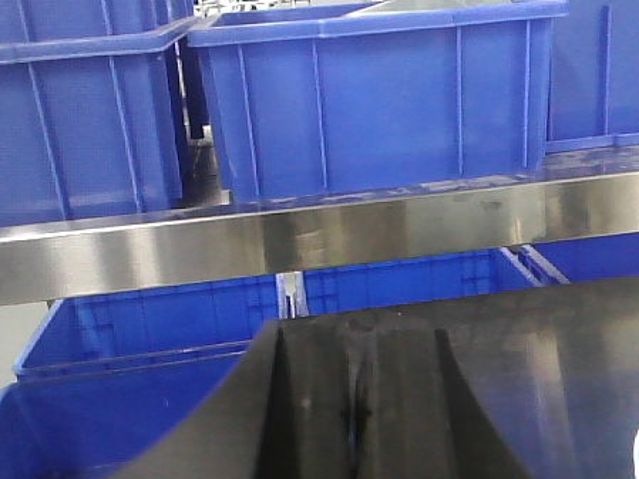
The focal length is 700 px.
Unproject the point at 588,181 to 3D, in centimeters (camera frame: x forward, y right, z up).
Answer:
(61.8, 23.8, 5.2)

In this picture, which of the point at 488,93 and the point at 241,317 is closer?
the point at 488,93

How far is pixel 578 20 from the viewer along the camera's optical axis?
28.65 inches

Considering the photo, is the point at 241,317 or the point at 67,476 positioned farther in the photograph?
the point at 241,317

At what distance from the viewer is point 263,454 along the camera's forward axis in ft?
0.254

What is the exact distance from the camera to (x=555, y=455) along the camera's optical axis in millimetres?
440

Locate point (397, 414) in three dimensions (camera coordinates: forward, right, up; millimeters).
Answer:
(90, 10, -22)

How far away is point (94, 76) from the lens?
601 millimetres

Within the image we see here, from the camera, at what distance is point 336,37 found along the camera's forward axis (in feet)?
2.029

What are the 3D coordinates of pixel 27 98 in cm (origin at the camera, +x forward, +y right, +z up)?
(60.3, -24.8, 12.0)

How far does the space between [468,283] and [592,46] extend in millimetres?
646

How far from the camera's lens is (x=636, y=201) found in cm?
62.4

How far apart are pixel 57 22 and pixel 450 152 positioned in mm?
366

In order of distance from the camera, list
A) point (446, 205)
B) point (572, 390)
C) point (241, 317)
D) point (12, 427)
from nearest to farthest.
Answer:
point (572, 390)
point (446, 205)
point (12, 427)
point (241, 317)

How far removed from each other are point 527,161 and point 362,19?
21.1 cm

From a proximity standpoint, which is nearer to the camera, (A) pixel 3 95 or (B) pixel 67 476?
(A) pixel 3 95

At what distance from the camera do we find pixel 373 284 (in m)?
1.330

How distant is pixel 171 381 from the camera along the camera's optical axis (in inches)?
43.53

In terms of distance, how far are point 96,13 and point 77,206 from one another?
170mm

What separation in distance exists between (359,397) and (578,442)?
39.9cm

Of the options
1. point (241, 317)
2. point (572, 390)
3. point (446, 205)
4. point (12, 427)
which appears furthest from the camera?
point (241, 317)

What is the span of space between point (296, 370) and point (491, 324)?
52.8 cm

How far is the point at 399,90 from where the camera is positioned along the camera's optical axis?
2.106 ft
